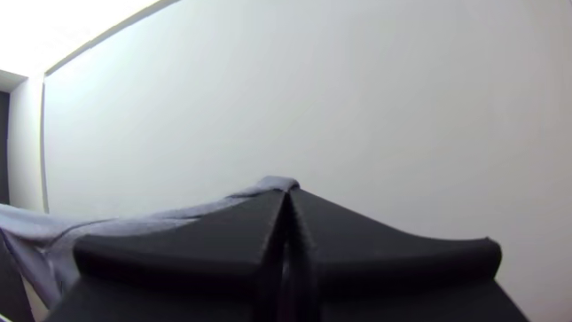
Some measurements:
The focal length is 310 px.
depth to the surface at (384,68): 59 cm
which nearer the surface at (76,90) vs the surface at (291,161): the surface at (291,161)
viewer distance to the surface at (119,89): 85 cm
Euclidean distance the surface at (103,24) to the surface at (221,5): 52 cm
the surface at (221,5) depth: 73 cm
